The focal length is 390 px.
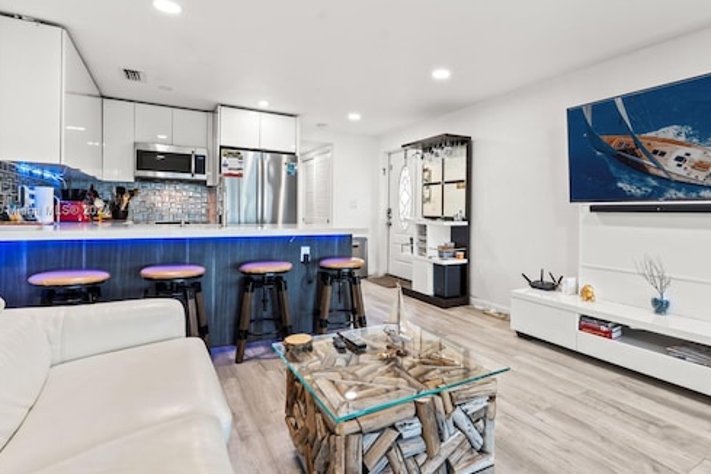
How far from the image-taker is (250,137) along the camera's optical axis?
5074mm

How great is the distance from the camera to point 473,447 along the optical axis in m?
1.65

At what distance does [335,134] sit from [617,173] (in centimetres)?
442

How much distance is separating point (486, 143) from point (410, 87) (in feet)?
3.66

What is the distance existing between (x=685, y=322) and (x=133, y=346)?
3360mm

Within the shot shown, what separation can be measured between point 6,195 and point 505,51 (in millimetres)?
3992

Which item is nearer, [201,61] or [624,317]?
[624,317]

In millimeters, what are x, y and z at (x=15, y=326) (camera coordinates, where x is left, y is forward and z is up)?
(1323, 1697, -342)

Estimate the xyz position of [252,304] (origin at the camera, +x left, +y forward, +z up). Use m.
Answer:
(0.82, 3.33, -0.54)

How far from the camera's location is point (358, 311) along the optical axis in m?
3.36

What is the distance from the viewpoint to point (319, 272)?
347 cm

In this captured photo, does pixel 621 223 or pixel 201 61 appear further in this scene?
pixel 201 61

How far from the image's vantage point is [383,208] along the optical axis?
6674 mm

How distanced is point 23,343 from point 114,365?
32 centimetres

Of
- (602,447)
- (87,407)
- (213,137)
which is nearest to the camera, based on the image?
(87,407)

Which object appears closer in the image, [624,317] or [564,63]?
[624,317]

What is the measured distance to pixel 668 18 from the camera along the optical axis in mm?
2354

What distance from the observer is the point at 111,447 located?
49.3 inches

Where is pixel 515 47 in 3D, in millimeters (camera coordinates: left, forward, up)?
(-1272, 2909, 1505)

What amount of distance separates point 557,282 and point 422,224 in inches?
77.7

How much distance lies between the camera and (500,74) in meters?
3.51

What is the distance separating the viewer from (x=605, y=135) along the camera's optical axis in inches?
115

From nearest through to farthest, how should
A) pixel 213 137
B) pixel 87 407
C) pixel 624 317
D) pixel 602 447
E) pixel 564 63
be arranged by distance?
pixel 87 407
pixel 602 447
pixel 624 317
pixel 564 63
pixel 213 137
